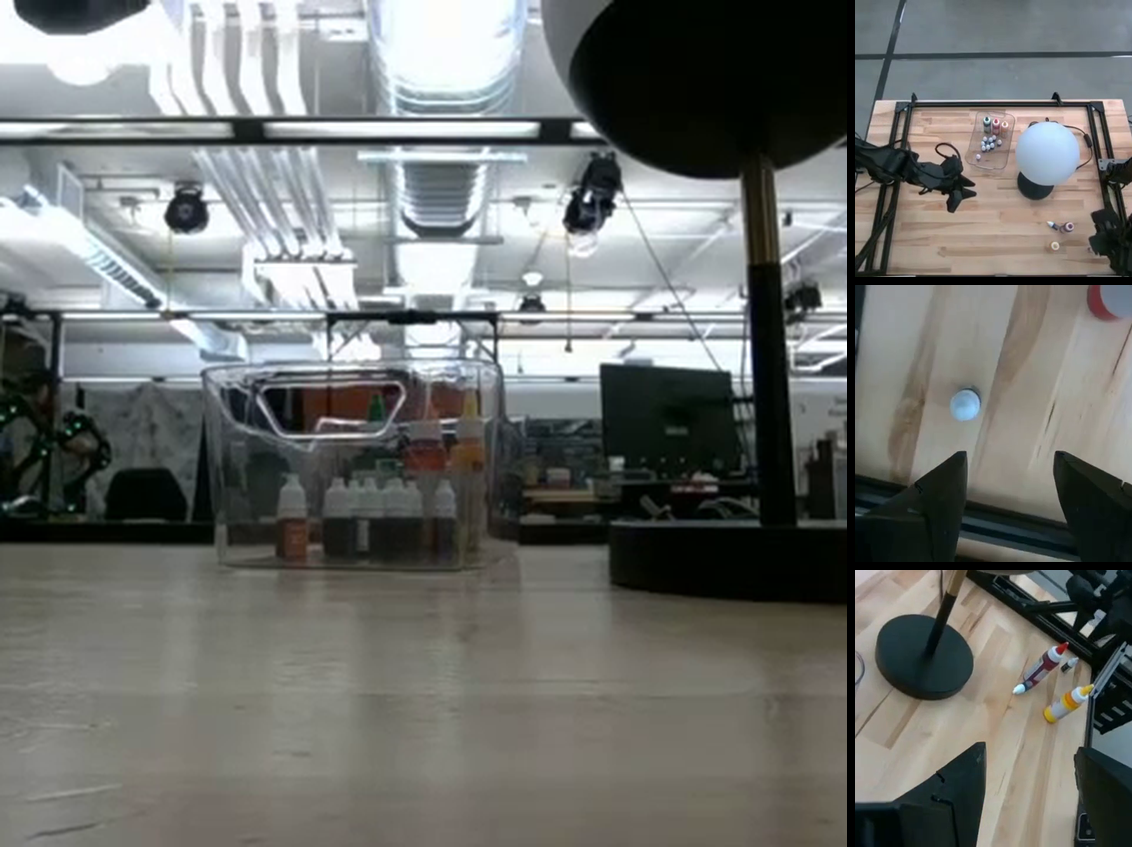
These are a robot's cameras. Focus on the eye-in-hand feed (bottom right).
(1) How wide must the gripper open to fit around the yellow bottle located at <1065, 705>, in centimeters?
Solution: The yellow bottle located at <1065, 705>: about 3.5 centimeters.
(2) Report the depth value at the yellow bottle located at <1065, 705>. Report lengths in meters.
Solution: The depth is 0.455 meters.
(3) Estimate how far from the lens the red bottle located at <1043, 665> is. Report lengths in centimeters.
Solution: Close to 46.9 centimeters.
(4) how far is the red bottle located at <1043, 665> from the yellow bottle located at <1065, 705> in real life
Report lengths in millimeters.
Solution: Around 85 millimeters, point to point.
